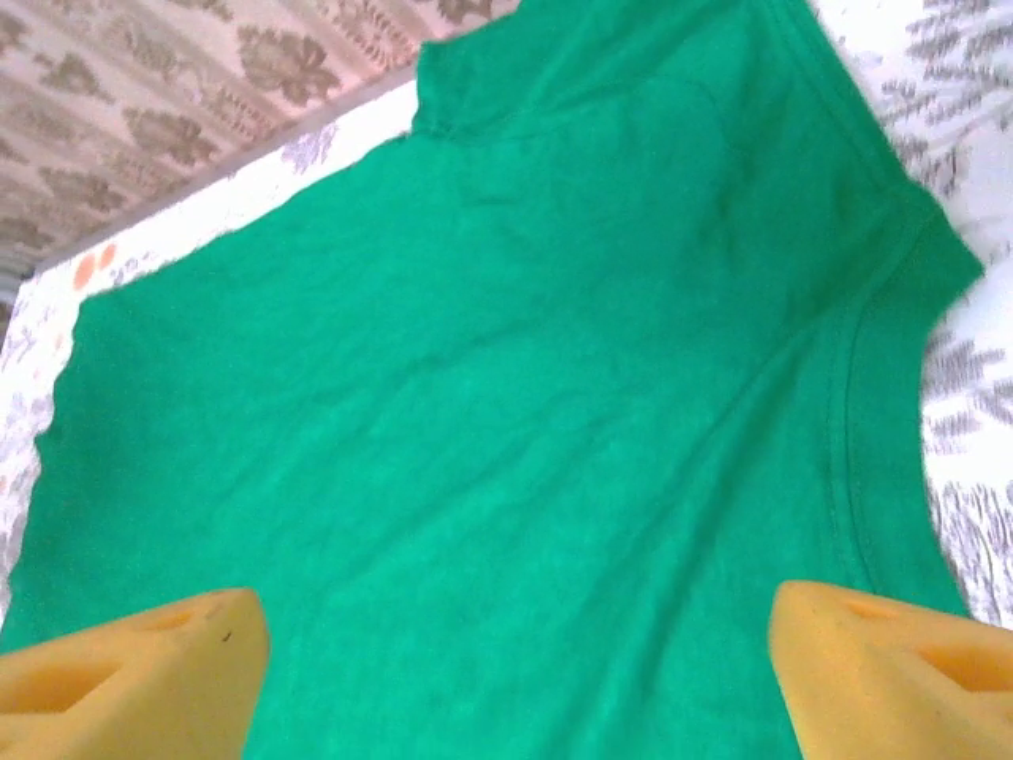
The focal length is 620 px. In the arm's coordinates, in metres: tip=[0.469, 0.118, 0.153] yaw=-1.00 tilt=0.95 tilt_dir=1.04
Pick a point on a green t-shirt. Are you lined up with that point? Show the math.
Green t-shirt: at (518, 404)
Where the gripper would land if it went straight down: (736, 612)
Gap right in the image: about -0.079 m
Gap up in the image: about 0.086 m
Image right, in the arm's axes = (cos(yaw), sin(yaw)) = (cos(-1.00), sin(-1.00)) = (0.540, -0.841)
Image up, in the arm's axes = (-sin(yaw), cos(yaw)) = (0.841, 0.540)
Move = gap right * image right + gap up * image up = -0.079 * (0.540, -0.841) + 0.086 * (0.841, 0.540) = (0.030, 0.113) m
Target = tip + move = (0.469, 0.118) + (0.030, 0.113) = (0.499, 0.231) m
Distance to move = sqrt(0.030^2 + 0.113^2) = 0.117 m
Lined up (within 0.02 m)? 0.117 >= 0.02, so no
